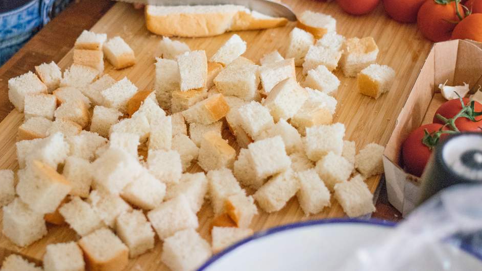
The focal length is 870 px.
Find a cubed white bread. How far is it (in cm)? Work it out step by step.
Location: (172, 217)
Opposite edges: (151, 224), (193, 211)
Span in pixels = sqrt((193 - 151)^2 + (224 - 211)^2) = 44 px
Physical span ≈ 2.6 cm
Depth = focal length * physical span / span in pixels = 870 * 2.6 / 44 = 51.4 cm
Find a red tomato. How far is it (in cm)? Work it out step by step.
Location: (418, 149)
Opposite edges: (407, 172), (430, 124)
Span in pixels = sqrt((430 - 407)^2 + (172 - 124)^2) = 53 px
Physical span ≈ 3.3 cm
Depth = focal length * physical span / span in pixels = 870 * 3.3 / 53 = 54.2 cm
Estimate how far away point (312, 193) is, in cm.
52.8
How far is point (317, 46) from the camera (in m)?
0.650
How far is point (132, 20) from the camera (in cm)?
70.5
